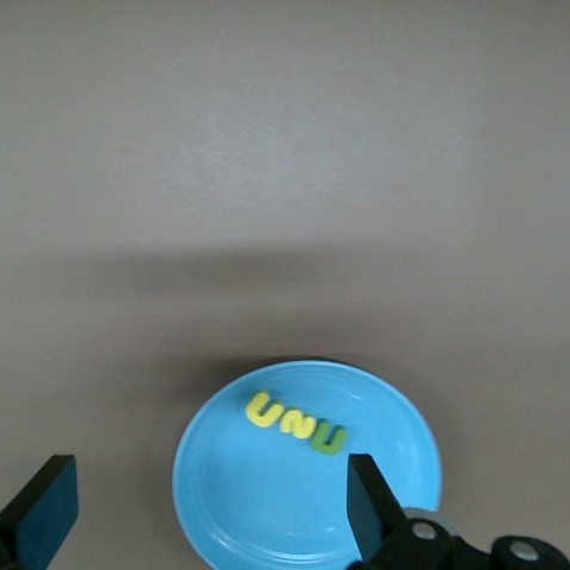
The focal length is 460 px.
[INFO] the blue plate near (251, 512) depth: 362 millimeters
[INFO] the blue plate near (251, 512) in-plane fingertip correction: Right 17 millimeters and down 130 millimeters
